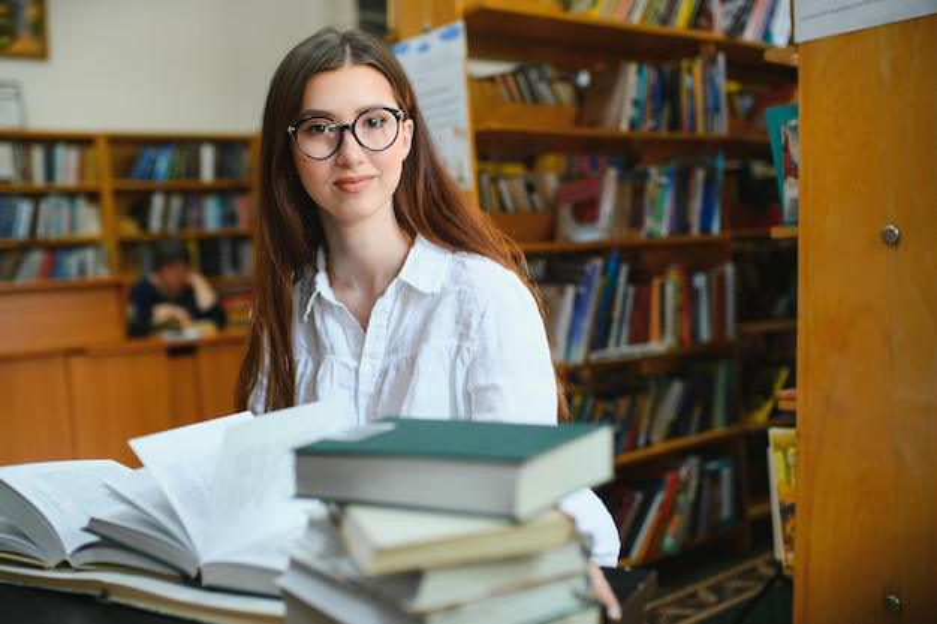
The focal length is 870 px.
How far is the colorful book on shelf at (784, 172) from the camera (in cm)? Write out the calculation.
Opposite edges: (784, 104), (784, 224)
True size ≈ 23.8 cm
Size in the image = 224 - 104 = 120 px
Depth = focal length · true size / size in the image = 870 · 23.8 / 120 = 172.6 cm
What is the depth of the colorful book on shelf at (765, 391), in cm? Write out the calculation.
Opposite edges: (776, 366), (750, 423)
True size ≈ 24.9 cm
Size in the image = √((776 - 750)² + (423 - 366)²) = 63 px
Depth = focal length · true size / size in the image = 870 · 24.9 / 63 = 343.9 cm
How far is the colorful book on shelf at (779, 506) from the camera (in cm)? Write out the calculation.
Opposite edges: (784, 427), (783, 567)
True size ≈ 28.8 cm
Size in the image = √((784 - 783)² + (567 - 427)²) = 140 px
Depth = focal length · true size / size in the image = 870 · 28.8 / 140 = 179.0 cm
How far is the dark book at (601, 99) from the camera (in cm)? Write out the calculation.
Opposite edges: (610, 66), (599, 128)
True size ≈ 22.3 cm
Size in the image = √((610 - 599)² + (128 - 66)²) = 63 px
Depth = focal length · true size / size in the image = 870 · 22.3 / 63 = 308.0 cm
